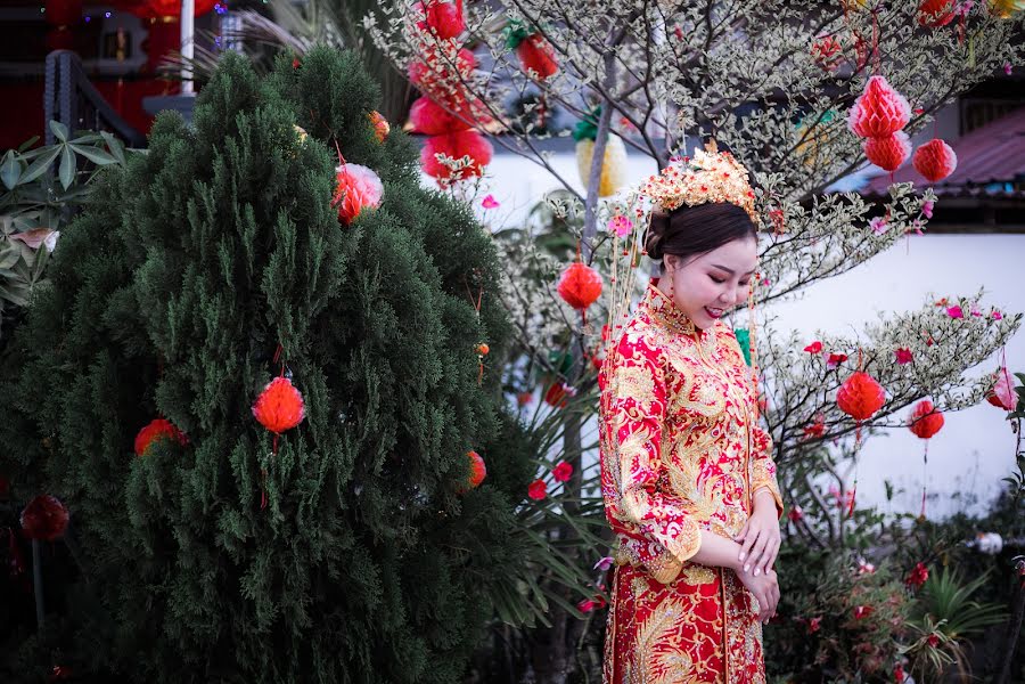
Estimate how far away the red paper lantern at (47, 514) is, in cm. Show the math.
Edges: (20, 517), (69, 517)
True size ≈ 13.7 cm
Size in the image = 69 - 20 = 49 px
Focal length ≈ 950 px
Distance from the camera = focal length × true size / size in the image = 950 × 13.7 / 49 = 265.6 cm
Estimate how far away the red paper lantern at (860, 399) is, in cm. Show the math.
Edges: (844, 413), (876, 380)
True size ≈ 15.0 cm
Size in the image = √((876 - 844)² + (413 - 380)²) = 46 px
Distance from the camera = focal length × true size / size in the image = 950 × 15.0 / 46 = 309.8 cm
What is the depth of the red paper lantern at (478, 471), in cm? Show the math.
Edges: (474, 450), (474, 488)
True size ≈ 9.6 cm
Size in the image = 488 - 450 = 38 px
Distance from the camera = focal length × true size / size in the image = 950 × 9.6 / 38 = 240.0 cm
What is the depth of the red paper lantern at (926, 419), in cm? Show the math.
Edges: (937, 407), (912, 433)
True size ≈ 13.7 cm
Size in the image = √((937 - 912)² + (433 - 407)²) = 36 px
Distance from the camera = focal length × true size / size in the image = 950 × 13.7 / 36 = 361.5 cm
